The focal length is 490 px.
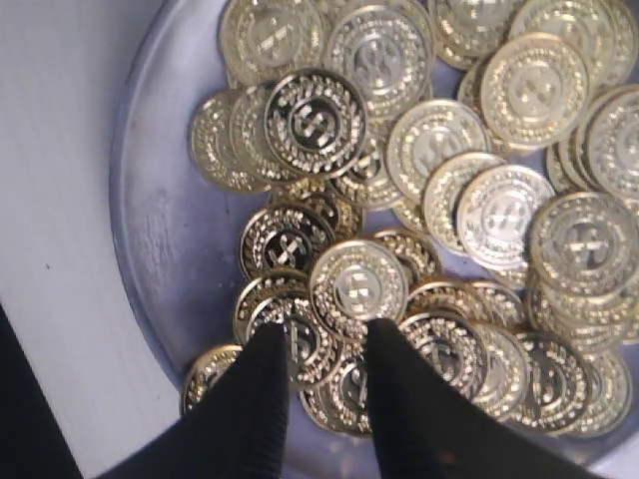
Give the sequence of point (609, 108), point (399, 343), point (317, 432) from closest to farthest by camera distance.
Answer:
point (399, 343), point (609, 108), point (317, 432)

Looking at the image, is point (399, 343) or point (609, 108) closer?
point (399, 343)

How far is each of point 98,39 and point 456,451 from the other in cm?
16.3

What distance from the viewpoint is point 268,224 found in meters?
0.17

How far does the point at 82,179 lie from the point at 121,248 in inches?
1.14

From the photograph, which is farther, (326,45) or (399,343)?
(326,45)

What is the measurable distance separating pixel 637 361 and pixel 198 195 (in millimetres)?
157

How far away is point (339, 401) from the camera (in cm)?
17.0

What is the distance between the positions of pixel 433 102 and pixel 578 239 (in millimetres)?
65

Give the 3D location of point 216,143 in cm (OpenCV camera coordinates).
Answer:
(-3.4, -2.6, 16.5)

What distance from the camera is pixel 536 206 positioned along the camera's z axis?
0.16 metres

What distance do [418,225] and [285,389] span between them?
7.7 cm

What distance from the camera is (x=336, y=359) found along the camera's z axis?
16.7 centimetres

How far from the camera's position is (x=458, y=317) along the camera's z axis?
0.543 ft

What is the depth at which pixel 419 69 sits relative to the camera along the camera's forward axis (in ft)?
0.52

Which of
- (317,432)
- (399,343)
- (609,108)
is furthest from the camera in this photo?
(317,432)

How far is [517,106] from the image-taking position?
15.7 cm

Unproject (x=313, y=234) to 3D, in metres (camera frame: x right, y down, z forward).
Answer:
(-0.002, 0.005, 0.167)

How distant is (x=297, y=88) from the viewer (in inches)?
6.22

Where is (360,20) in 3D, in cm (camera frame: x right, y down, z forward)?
(1.4, -6.3, 15.6)

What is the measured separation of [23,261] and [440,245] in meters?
0.15

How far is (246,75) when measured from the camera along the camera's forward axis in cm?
16.0
